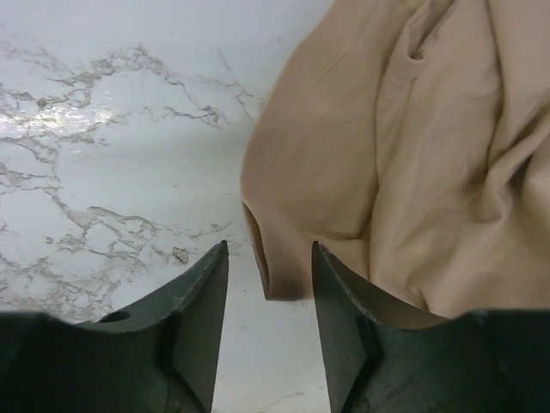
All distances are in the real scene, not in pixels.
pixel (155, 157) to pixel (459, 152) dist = 7.4in
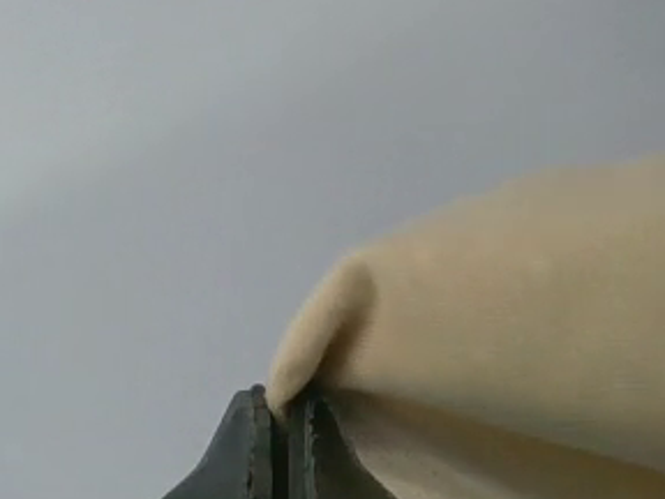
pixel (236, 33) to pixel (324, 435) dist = 10.0in
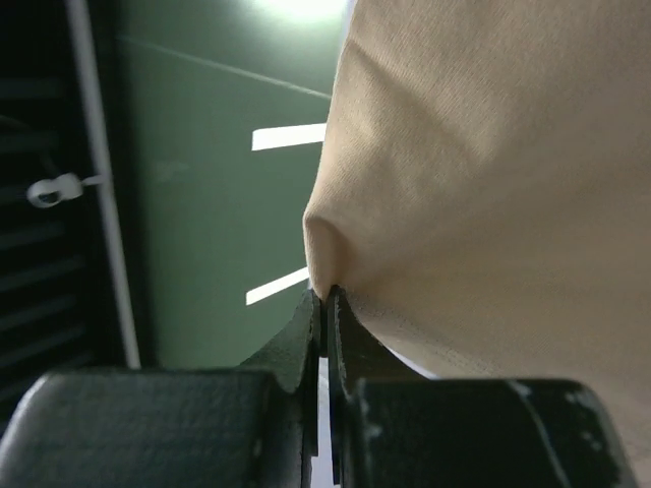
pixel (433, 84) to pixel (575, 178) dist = 2.4in
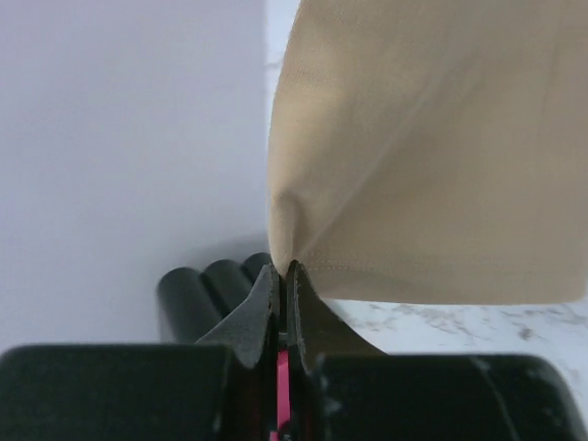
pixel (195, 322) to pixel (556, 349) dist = 13.6in
